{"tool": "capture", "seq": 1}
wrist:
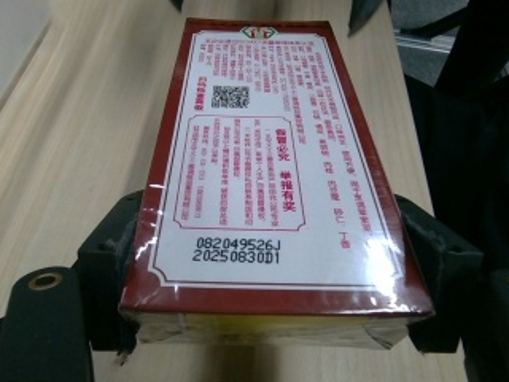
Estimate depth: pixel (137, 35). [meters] About 0.219 m
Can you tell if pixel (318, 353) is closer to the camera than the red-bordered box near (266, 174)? Nope
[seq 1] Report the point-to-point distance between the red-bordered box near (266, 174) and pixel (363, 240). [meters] About 0.026 m
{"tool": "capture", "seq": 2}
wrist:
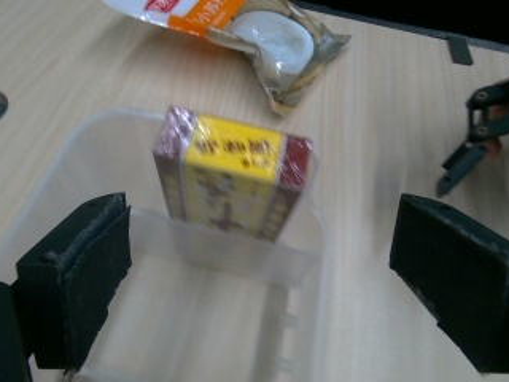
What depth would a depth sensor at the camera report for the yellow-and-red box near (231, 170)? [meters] About 0.129 m
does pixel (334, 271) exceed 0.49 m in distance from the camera Nope
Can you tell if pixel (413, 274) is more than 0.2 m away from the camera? Nope
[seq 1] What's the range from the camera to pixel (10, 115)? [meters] About 0.175 m
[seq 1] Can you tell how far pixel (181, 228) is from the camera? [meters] About 0.071 m
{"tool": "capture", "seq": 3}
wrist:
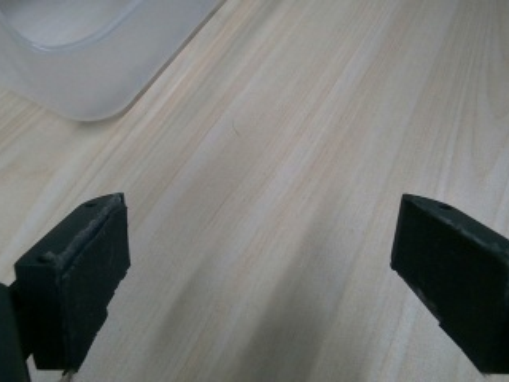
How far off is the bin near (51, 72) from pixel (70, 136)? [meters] About 0.044 m
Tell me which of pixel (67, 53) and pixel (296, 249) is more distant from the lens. Pixel (296, 249)
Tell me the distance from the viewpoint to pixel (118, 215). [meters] About 0.079 m
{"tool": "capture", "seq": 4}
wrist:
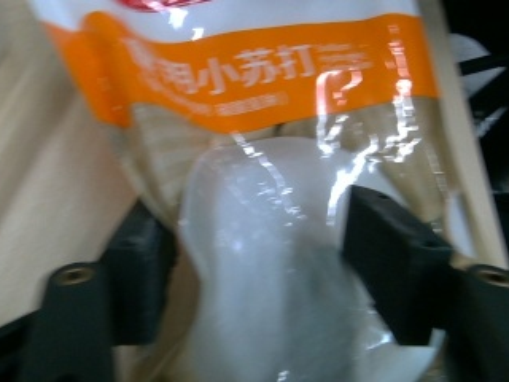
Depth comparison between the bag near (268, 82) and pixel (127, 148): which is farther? The bag near (268, 82)
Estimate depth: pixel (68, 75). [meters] About 0.138 m
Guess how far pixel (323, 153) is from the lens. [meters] About 0.115 m
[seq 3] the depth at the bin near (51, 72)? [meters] About 0.122 m
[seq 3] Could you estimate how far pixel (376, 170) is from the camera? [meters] About 0.163 m
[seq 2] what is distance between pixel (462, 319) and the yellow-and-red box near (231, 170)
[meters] About 0.083 m
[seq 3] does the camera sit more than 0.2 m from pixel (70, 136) Nope
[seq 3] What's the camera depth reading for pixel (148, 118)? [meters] About 0.168 m
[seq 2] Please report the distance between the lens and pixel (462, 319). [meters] About 0.077 m
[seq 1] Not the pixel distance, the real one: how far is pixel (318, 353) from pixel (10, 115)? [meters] About 0.193 m
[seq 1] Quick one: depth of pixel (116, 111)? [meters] About 0.186 m
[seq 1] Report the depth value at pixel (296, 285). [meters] About 0.065 m
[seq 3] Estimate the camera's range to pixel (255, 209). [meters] About 0.150 m
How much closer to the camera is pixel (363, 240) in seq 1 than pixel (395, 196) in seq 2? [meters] 0.216 m
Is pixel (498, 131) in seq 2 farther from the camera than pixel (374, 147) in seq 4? Yep
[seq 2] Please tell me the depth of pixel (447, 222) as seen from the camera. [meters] About 0.081 m
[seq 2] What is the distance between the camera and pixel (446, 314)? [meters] About 0.082 m
